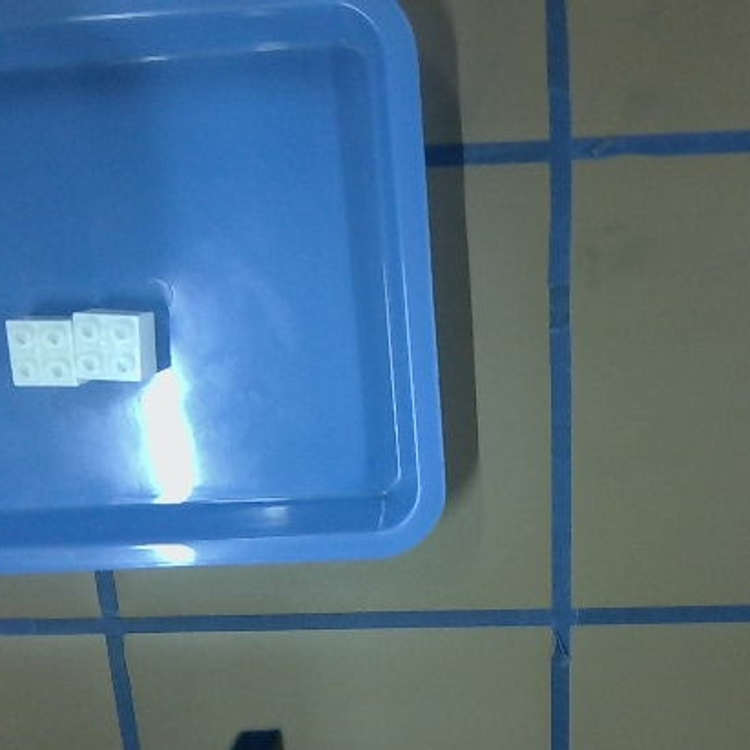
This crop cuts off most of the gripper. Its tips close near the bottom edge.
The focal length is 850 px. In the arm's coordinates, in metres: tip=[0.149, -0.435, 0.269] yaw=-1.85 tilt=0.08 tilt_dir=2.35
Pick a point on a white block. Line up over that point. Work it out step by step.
White block: at (112, 338)
Where the gripper would land: (521, 451)
Offset right in the picture ≈ -0.194 m
Offset up in the picture ≈ 0.062 m
Picture right, in the arm's axes = (cos(yaw), sin(yaw)) = (cos(-1.85), sin(-1.85)) = (-0.276, -0.961)
Picture up, in the arm's axes = (-sin(yaw), cos(yaw)) = (0.961, -0.276)
Move = offset right × picture right + offset up × picture up = -0.194 × (-0.276, -0.961) + 0.062 × (0.961, -0.276) = (0.113, 0.169) m
Goal = tip + move = (0.149, -0.435) + (0.113, 0.169) = (0.262, -0.266) m
Distance to move = √(0.113² + 0.169²) = 0.203 m
Lined up before the move (within 0.02 m)? 0.203 ≥ 0.02, so no
